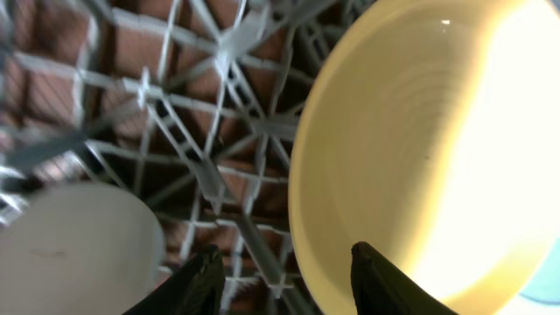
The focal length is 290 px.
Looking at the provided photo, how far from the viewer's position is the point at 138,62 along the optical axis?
0.171m

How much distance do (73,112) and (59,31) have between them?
0.045 m

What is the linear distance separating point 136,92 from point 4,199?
0.314 feet

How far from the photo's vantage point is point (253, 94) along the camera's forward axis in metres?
0.194

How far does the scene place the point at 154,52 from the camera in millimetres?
172

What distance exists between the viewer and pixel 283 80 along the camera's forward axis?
198 mm

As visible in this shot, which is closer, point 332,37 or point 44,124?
point 44,124

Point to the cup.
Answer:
(71,254)

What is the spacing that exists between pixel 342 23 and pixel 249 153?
0.377 feet

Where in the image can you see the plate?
[437,150]

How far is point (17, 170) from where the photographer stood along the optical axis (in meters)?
0.163

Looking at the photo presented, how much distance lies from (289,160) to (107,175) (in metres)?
0.121

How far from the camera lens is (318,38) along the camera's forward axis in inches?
7.89

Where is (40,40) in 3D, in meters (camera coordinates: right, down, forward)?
(-0.133, -0.065, 0.155)

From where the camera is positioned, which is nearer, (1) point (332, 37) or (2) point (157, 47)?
(2) point (157, 47)

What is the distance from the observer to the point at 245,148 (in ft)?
0.658

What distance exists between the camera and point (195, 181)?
194 mm

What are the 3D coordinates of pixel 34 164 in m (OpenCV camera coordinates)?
(-0.145, 0.004, 0.165)
